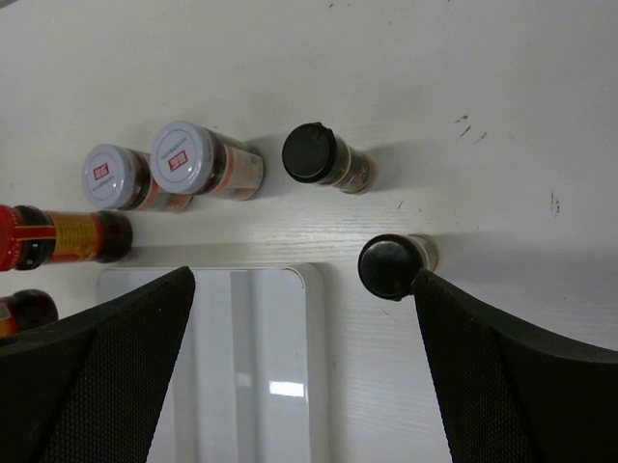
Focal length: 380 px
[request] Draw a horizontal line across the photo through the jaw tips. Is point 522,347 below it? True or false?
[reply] true
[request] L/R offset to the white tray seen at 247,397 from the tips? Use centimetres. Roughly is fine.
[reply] left: 7
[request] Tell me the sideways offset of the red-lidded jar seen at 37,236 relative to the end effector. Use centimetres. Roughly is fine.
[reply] left: 27
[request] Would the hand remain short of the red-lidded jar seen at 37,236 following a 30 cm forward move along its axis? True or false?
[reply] false
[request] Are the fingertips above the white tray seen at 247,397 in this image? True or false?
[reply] true
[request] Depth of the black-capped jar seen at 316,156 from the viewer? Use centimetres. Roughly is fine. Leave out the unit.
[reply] 25
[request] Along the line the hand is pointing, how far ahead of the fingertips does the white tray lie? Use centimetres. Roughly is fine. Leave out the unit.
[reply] 4
